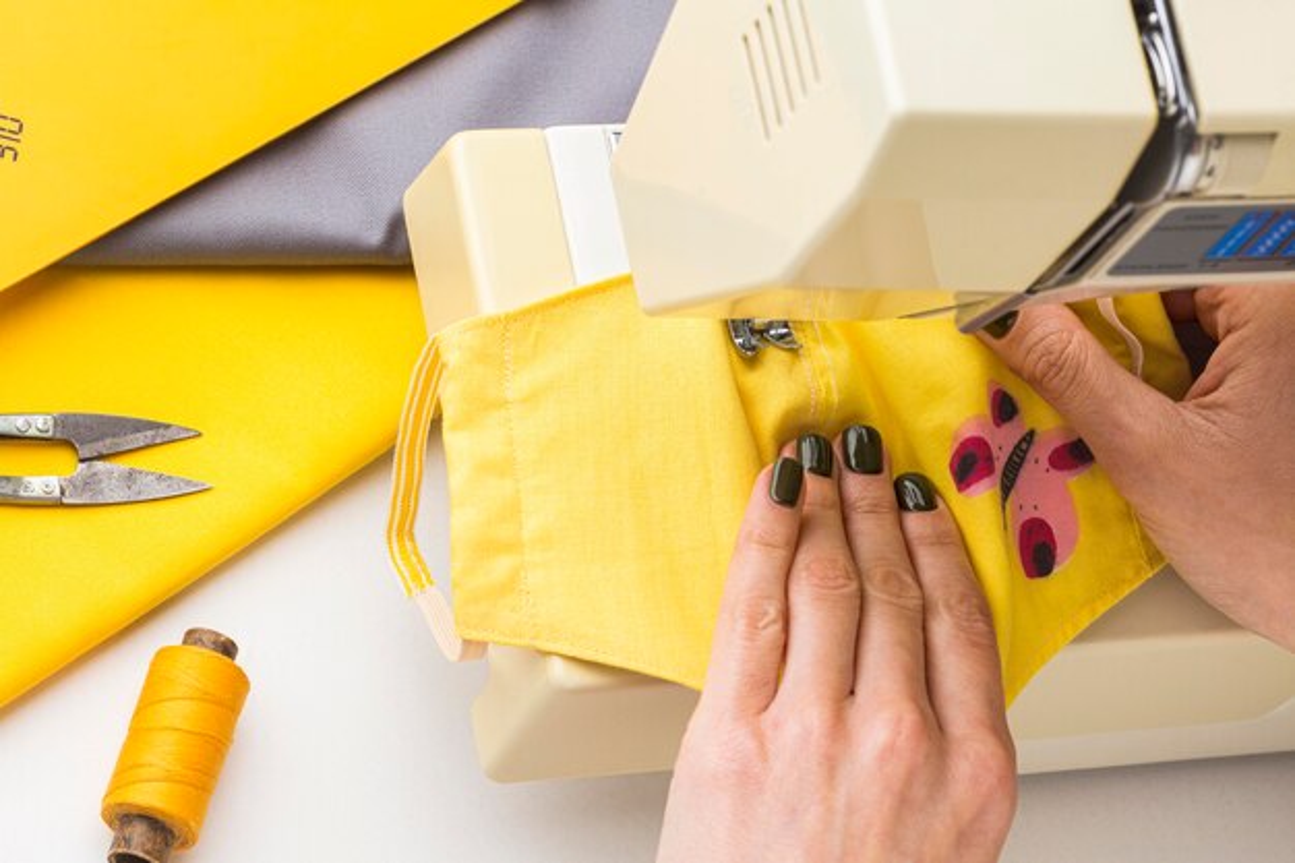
A grasp on the yellow thread located at (176,741) requires a jaw opening of about 29 mm.
Looking through the camera, the yellow face mask located at (687,445) is about 570 mm away.
The span of the yellow fabric strap located at (408,508) from edge to edge is 7 mm.
From one end to the other, the yellow face mask located at (687,445) is roughly 210 mm.
In this image, the depth of the yellow fabric strap located at (408,508) is roughly 607 mm.
